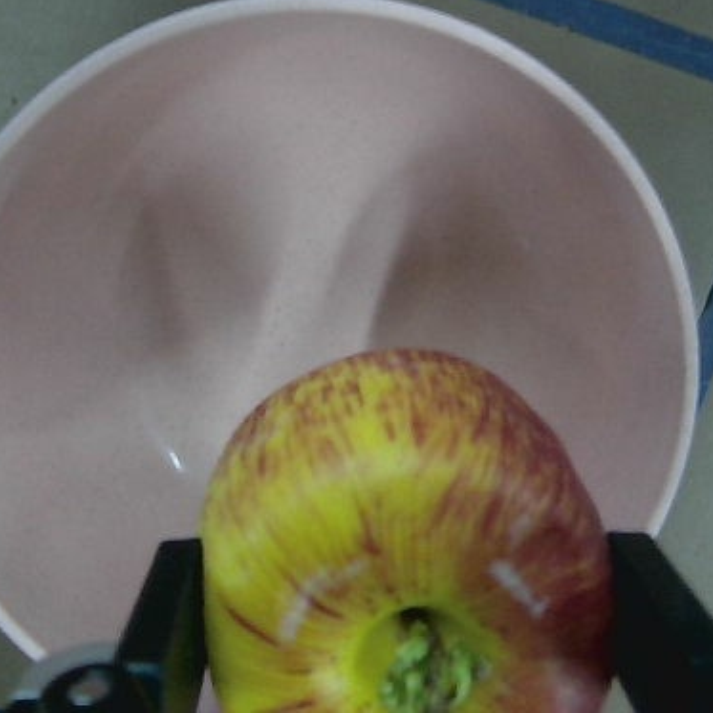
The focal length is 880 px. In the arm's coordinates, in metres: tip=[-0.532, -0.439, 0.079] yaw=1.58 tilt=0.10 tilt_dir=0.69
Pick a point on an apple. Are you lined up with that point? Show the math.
Apple: at (400, 530)
Where the gripper would land: (400, 574)
Offset right in the picture ≈ -0.004 m
Offset up in the picture ≈ 0.023 m
Picture right, in the arm's axes = (cos(yaw), sin(yaw)) = (cos(1.58), sin(1.58)) = (-0.009, 1.000)
Picture up, in the arm's axes = (-sin(yaw), cos(yaw)) = (-1.000, -0.009)
Move = offset right × picture right + offset up × picture up = -0.004 × (-0.009, 1.000) + 0.023 × (-1.000, -0.009) = (-0.023, -0.004) m
Target = tip + move = (-0.532, -0.439) + (-0.023, -0.004) = (-0.555, -0.443) m
Distance to move = √((-0.023)² + (-0.004)²) = 0.023 m
Lined up (within 0.02 m)? 0.023 ≥ 0.02, so no
